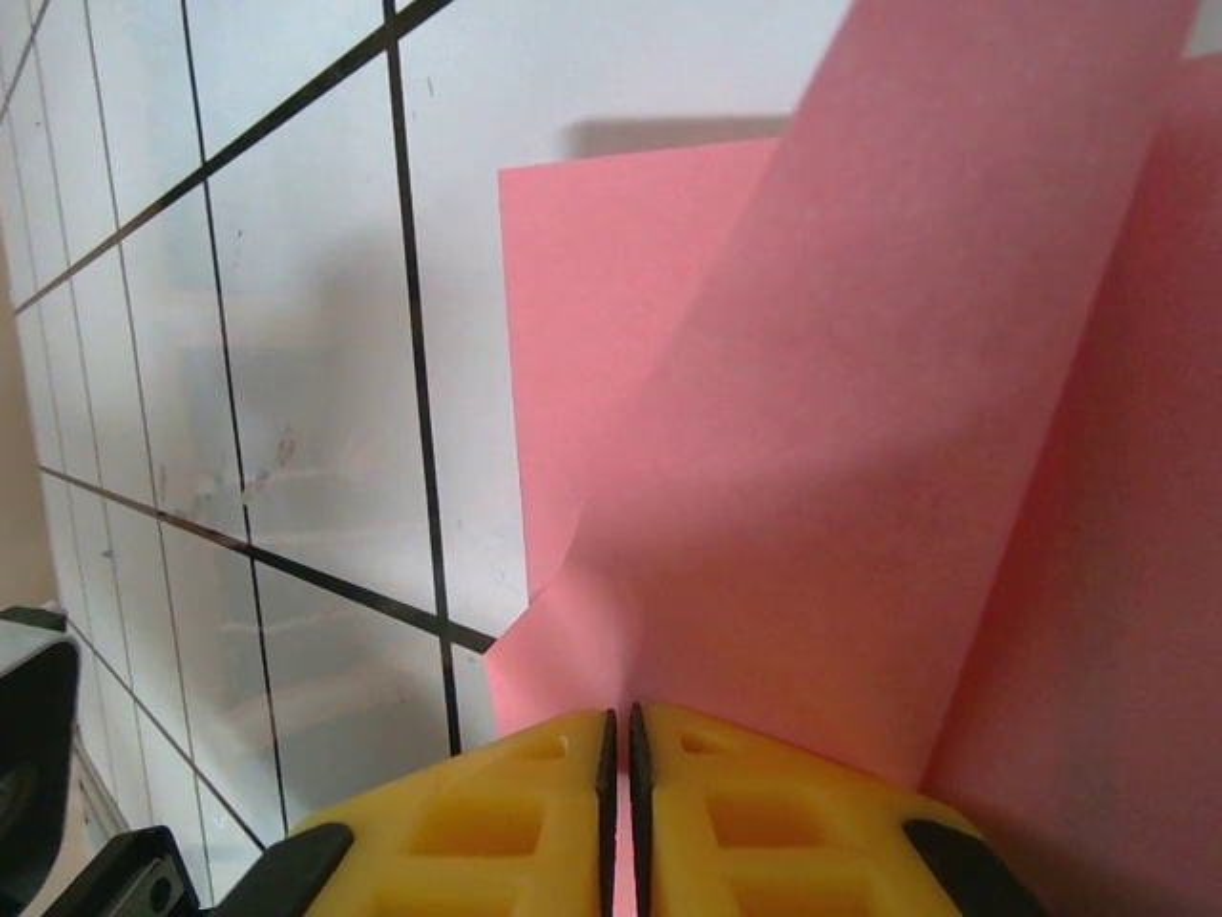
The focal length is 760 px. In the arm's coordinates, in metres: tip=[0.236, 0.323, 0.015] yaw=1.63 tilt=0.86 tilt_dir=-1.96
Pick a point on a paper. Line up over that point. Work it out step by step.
Paper: pixel (860, 440)
Where the gripper would land: (655, 731)
Offset right in the picture ≈ 0.029 m
Offset up in the picture ≈ 0.038 m
Picture right, in the arm's axes = (cos(yaw), sin(yaw)) = (cos(1.63), sin(1.63)) = (-0.059, 0.998)
Picture up, in the arm's axes = (-sin(yaw), cos(yaw)) = (-0.998, -0.059)
Move = offset right × picture right + offset up × picture up = 0.029 × (-0.059, 0.998) + 0.038 × (-0.998, -0.059) = (-0.040, 0.027) m
New position = tip + move = (0.236, 0.323) + (-0.040, 0.027) = (0.196, 0.350) m
Length of the move = √((-0.040)² + 0.027²) = 0.048 m
Already lined up (within 0.02 m)? 0.048 ≥ 0.02, so no
